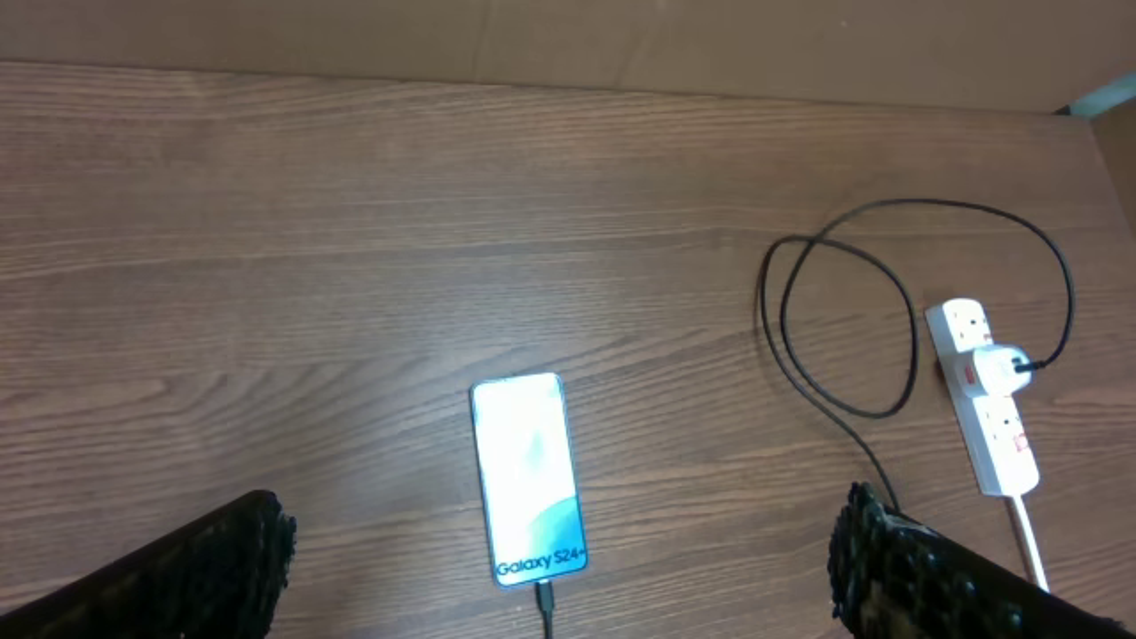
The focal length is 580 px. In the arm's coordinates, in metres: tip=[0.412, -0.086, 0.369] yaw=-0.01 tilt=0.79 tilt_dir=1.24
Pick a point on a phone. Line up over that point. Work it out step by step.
Phone: at (535, 517)
Where the gripper would land: (414, 495)
Error right in the image ≈ 0.095 m
Error up in the image ≈ -0.015 m
Image right, in the arm's axes = (cos(yaw), sin(yaw)) = (cos(-0.01), sin(-0.01)) = (1.000, -0.010)
Image up, in the arm's axes = (-sin(yaw), cos(yaw)) = (0.010, 1.000)
Move = error right * image right + error up * image up = 0.095 * (1.000, -0.010) + (-0.015) * (0.010, 1.000) = (0.095, -0.016) m
Target = tip + move = (0.412, -0.086) + (0.095, -0.016) = (0.507, -0.102) m
Distance to move = sqrt(0.095^2 + (-0.016)^2) = 0.096 m
Lined up to begin with (within 0.02 m)? 0.096 >= 0.02, so no
